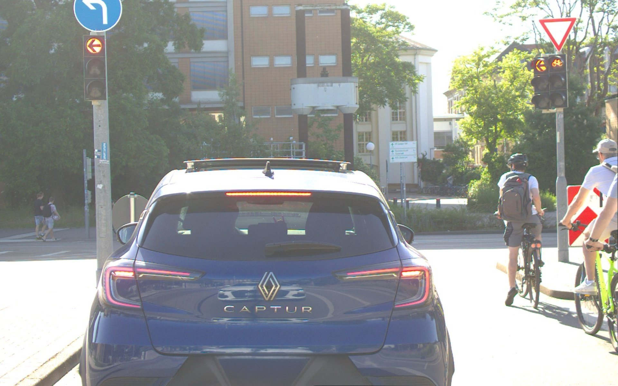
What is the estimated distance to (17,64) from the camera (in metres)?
51.5

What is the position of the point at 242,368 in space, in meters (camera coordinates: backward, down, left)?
(-4.78, 0.77, 0.28)

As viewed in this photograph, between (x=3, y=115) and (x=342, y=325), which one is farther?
(x=3, y=115)

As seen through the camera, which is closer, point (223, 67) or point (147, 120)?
point (147, 120)

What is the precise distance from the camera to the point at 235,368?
15.8 ft

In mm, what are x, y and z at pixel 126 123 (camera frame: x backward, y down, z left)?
(-52437, -3087, 8566)

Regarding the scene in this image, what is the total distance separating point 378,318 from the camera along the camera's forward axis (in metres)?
4.97

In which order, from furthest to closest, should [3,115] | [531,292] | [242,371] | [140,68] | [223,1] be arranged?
[223,1], [140,68], [3,115], [531,292], [242,371]

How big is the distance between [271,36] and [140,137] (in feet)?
90.6

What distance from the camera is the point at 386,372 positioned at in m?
4.88

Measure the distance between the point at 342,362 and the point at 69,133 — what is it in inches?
1870

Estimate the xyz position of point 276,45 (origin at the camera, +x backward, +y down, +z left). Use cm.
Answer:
(-7947, -1029, 222)

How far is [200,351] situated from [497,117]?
7326cm

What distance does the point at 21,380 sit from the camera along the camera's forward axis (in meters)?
7.67

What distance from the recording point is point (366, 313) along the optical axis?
4.91 m

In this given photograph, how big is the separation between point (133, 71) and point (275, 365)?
163ft

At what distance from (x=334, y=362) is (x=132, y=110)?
48.7 m

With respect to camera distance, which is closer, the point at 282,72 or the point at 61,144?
the point at 61,144

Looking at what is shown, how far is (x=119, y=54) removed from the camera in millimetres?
62368

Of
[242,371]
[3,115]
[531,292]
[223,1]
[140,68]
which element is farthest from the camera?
[223,1]

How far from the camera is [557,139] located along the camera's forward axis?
3926cm

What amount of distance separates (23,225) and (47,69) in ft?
23.6

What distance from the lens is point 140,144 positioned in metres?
53.1
